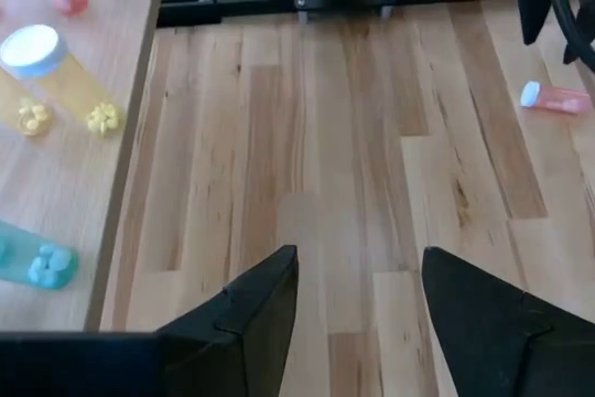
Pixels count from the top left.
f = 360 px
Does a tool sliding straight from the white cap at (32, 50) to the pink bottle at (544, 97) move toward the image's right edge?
Yes
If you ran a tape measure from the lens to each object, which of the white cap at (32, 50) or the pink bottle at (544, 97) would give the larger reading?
The pink bottle
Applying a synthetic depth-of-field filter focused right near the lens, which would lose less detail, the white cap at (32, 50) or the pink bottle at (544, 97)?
The white cap
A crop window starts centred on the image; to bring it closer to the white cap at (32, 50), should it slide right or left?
Left
